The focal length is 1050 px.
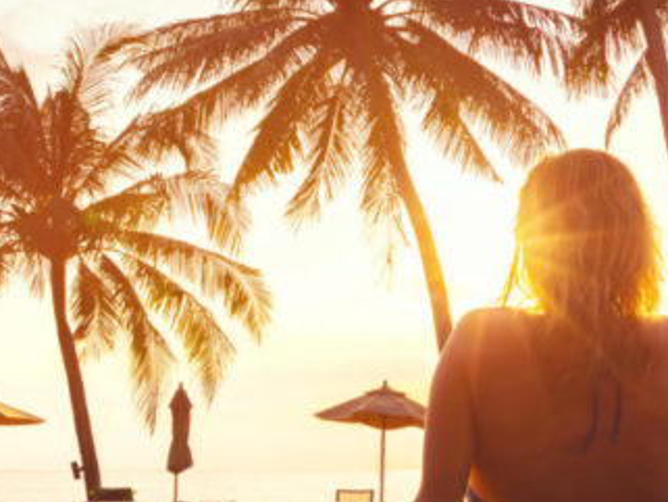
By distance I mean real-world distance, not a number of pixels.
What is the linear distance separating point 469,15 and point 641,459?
49.0ft

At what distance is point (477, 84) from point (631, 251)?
14.5 m

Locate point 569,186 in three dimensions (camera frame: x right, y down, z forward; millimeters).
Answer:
(527, -143, 2442)

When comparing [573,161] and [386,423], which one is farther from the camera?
[386,423]

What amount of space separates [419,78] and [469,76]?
2.86 feet

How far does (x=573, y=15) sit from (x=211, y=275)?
798cm

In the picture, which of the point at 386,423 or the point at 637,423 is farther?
the point at 386,423

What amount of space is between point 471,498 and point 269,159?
15.0m

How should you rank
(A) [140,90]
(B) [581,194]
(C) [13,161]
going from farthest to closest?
(C) [13,161]
(A) [140,90]
(B) [581,194]

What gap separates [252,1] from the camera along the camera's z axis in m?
17.8

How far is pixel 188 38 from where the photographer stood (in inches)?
677

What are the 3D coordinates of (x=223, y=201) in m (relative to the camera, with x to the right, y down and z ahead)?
(-2.12, -0.94, 20.08)

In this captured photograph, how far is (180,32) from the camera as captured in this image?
17400 millimetres

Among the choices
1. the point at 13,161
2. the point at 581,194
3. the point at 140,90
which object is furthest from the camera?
the point at 13,161

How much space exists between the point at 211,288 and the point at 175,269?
2.73 feet

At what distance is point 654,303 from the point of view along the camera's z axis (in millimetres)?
2448

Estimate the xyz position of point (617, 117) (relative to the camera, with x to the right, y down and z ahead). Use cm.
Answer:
(556, -260, 2156)

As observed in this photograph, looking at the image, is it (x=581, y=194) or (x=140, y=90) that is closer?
(x=581, y=194)

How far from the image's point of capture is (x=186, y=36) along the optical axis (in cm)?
1736

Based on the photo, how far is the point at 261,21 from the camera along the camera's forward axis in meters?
17.0

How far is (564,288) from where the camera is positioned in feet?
7.83

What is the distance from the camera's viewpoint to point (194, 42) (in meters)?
16.6

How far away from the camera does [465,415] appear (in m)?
2.42
